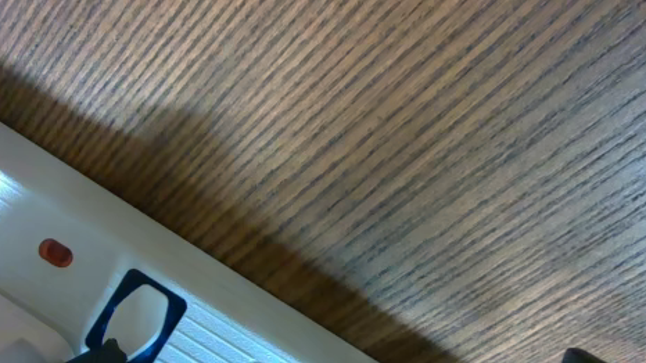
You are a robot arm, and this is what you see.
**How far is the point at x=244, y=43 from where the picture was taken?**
0.101 metres

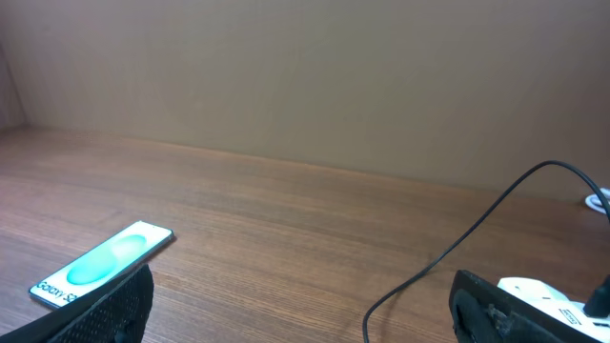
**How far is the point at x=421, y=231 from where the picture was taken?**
0.443 metres

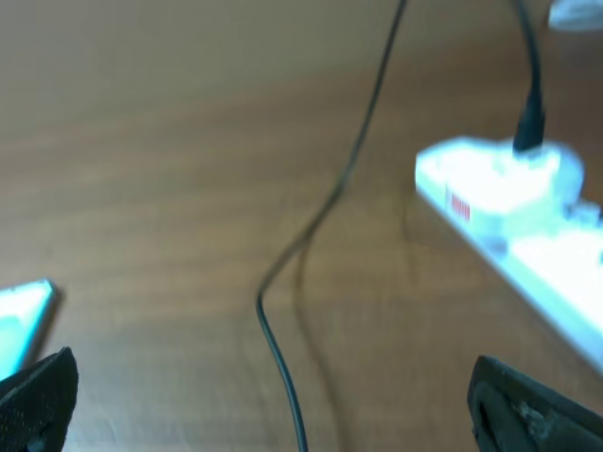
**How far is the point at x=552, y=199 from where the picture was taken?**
0.227 metres

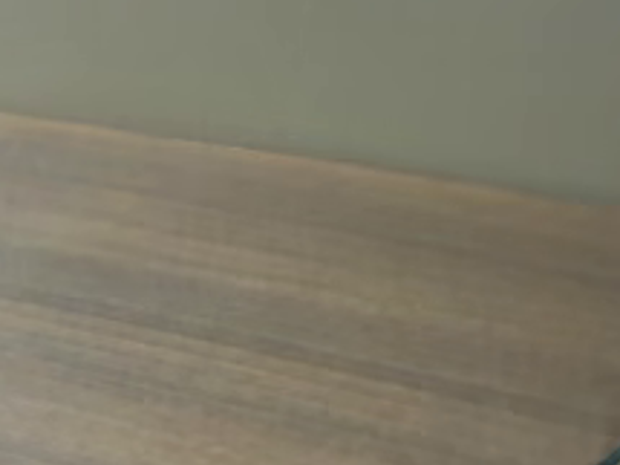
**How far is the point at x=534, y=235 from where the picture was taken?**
0.561 metres

